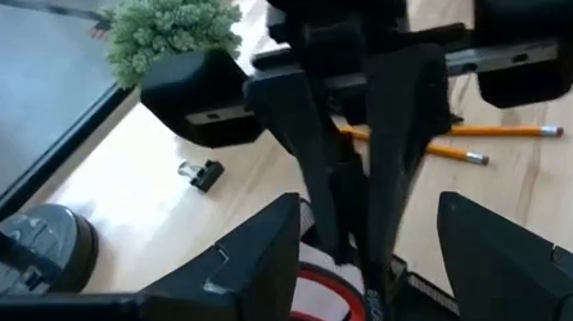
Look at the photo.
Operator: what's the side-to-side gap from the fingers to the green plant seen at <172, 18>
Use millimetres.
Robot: 181 left
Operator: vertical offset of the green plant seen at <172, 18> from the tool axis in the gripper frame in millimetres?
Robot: 30 up
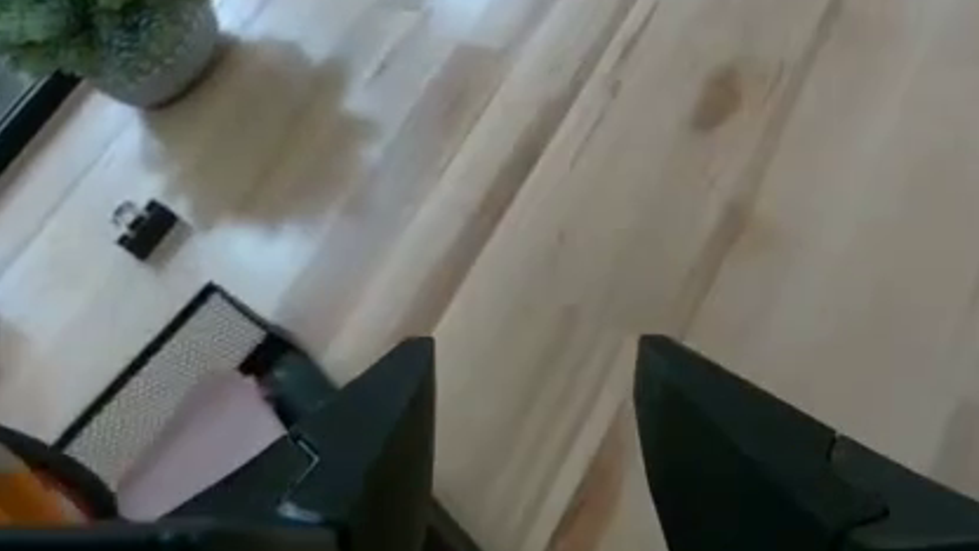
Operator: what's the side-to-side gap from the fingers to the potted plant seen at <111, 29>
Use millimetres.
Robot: 220 left
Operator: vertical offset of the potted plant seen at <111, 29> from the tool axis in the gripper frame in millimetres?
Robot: 23 up
